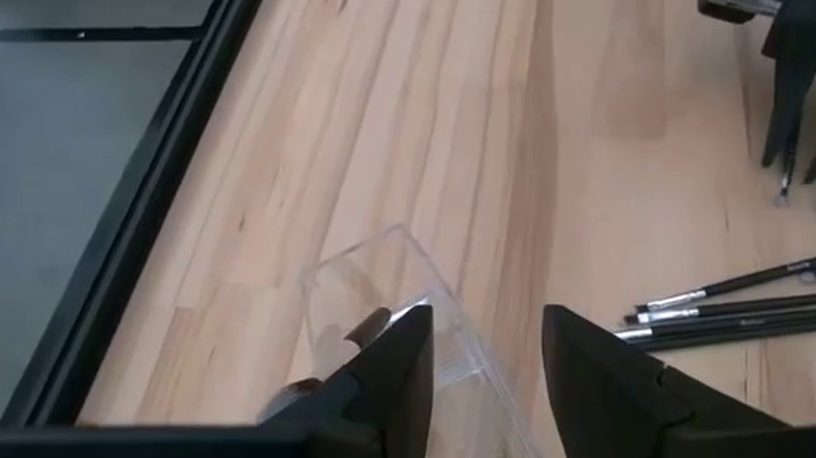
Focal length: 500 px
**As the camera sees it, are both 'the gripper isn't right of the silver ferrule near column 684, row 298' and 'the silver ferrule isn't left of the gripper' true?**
yes

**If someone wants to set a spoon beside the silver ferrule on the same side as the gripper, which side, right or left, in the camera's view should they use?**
left

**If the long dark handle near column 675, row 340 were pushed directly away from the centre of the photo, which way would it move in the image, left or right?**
right

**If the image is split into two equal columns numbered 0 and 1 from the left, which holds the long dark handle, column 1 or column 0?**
column 1

